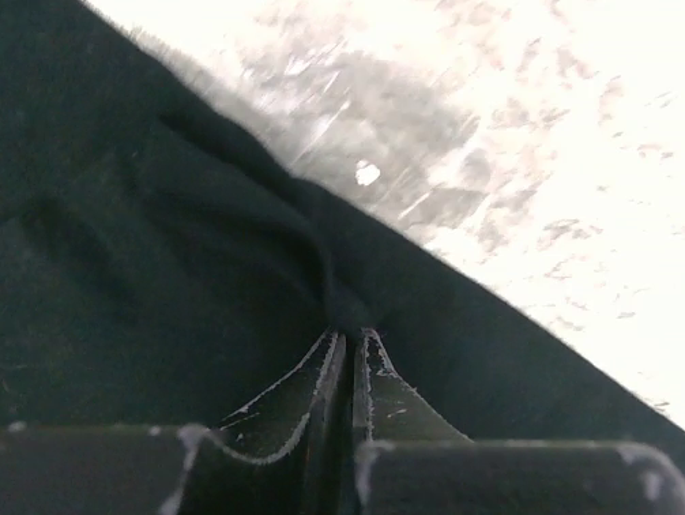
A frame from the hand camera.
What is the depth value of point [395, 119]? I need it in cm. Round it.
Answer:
About 16 centimetres.
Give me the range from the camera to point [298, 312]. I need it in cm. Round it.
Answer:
About 17 centimetres.
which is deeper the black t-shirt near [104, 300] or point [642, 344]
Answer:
Point [642, 344].
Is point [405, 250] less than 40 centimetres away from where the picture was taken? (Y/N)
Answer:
Y.
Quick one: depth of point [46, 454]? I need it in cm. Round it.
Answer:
About 3 centimetres.
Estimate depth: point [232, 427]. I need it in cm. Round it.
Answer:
About 8 centimetres.
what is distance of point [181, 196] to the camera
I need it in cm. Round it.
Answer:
About 15 centimetres.
